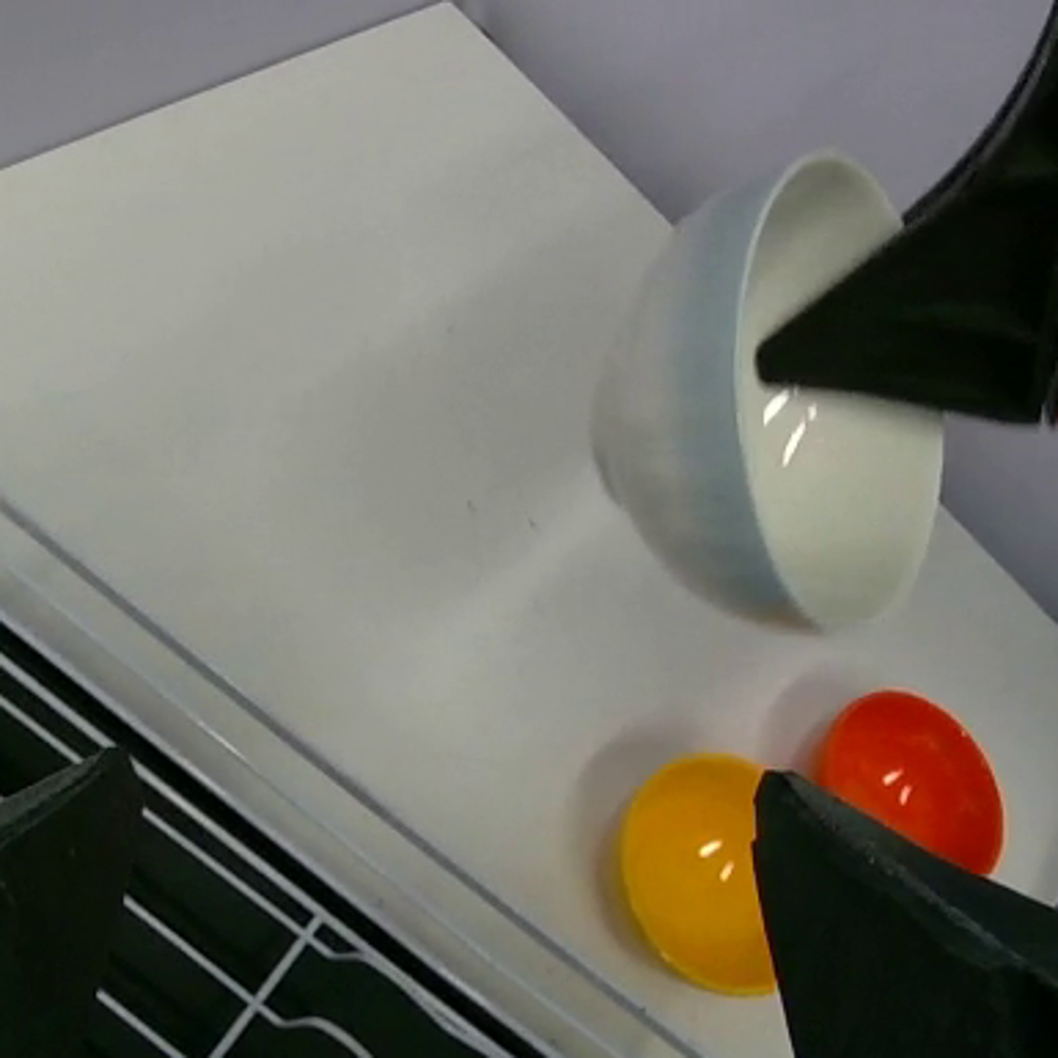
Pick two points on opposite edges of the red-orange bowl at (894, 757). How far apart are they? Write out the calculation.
True size ~ 10.8 cm
Edge pixels: (835, 720), (1005, 821)
Apparent size = sqrt((1005 - 835)**2 + (821 - 720)**2) = 198 px
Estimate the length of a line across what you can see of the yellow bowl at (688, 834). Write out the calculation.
True size ~ 10.4 cm
Edge pixels: (687, 758), (701, 986)
Apparent size = sqrt((701 - 687)**2 + (986 - 758)**2) = 228 px
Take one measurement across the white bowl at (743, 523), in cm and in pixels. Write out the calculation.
True size ~ 10.6 cm
Edge pixels: (718, 195), (806, 623)
Apparent size = sqrt((806 - 718)**2 + (623 - 195)**2) = 437 px
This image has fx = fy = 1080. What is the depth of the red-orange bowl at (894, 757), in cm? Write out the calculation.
Depth = focal length * true size / apparent size = 1080 * 10.8 / 198 = 58.9 cm
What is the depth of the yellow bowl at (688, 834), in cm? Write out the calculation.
Depth = focal length * true size / apparent size = 1080 * 10.4 / 228 = 49.3 cm
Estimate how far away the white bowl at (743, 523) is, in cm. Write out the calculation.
Depth = focal length * true size / apparent size = 1080 * 10.6 / 437 = 26.2 cm
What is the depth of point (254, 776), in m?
0.486
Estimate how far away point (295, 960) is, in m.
0.411
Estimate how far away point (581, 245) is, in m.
0.700
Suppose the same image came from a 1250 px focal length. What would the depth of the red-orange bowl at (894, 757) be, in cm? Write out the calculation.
Depth = focal length * true size / apparent size = 1250 * 10.8 / 198 = 68.2 cm
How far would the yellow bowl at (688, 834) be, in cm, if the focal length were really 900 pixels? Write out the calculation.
Depth = focal length * true size / apparent size = 900 * 10.4 / 228 = 41.1 cm
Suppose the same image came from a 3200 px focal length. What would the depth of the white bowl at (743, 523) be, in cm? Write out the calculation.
Depth = focal length * true size / apparent size = 3200 * 10.6 / 437 = 77.6 cm
